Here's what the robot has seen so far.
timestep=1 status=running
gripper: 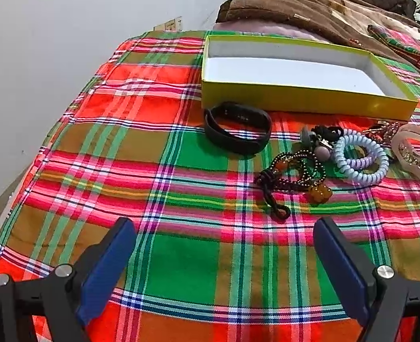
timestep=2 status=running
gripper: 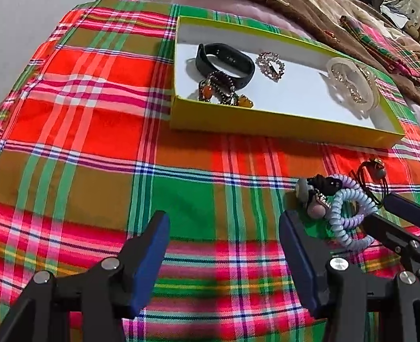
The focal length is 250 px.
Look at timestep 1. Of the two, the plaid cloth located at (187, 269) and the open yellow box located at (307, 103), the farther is the open yellow box.
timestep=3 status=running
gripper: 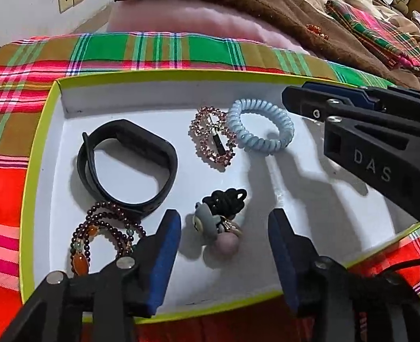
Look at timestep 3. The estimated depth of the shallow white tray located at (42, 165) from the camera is 12.4 cm.
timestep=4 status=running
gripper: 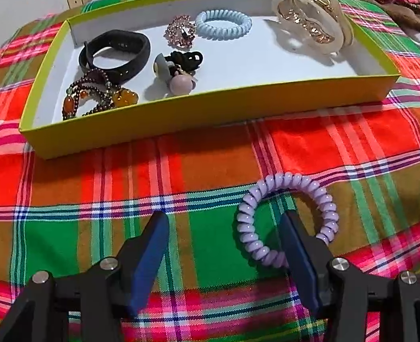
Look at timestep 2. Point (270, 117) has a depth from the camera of 18.9 cm.
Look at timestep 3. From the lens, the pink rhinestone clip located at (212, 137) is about 17.5 cm away.
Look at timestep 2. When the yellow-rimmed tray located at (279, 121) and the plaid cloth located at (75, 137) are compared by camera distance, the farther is the yellow-rimmed tray.
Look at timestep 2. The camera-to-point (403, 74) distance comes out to 57.4 cm.
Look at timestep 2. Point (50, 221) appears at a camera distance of 13.3 cm.
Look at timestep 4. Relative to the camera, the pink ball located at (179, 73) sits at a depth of 15.9 cm.
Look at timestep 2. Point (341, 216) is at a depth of 18.5 cm.
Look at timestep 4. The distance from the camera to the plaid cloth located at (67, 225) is 12.7 cm.
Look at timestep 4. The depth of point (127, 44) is 18.3 cm.
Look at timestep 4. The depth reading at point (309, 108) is 15.7 cm.
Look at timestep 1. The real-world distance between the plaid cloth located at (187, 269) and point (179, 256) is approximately 1.0 cm.
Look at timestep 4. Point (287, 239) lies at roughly 10.5 cm from the camera.
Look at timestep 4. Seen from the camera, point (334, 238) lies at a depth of 12.0 cm.
